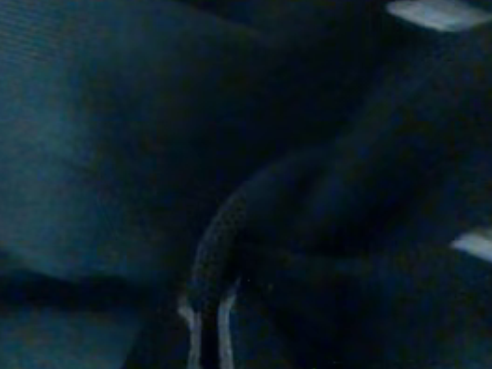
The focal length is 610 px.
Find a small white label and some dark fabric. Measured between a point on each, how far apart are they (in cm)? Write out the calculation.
Small white label: at (442, 13), depth: about 12.3 cm
Dark fabric: at (73, 25), depth: about 13.8 cm
Gap across the image: about 7.8 cm
Depth gap = 13.8 - 12.3 = 1.5 cm
Straight-line distance = sqrt(gap across the image^2 + depth gap^2) = sqrt(7.8^2 + 1.5^2) = 7.9 cm
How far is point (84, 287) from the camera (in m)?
0.13
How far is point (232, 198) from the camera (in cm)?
12.5
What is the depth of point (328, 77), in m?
0.12
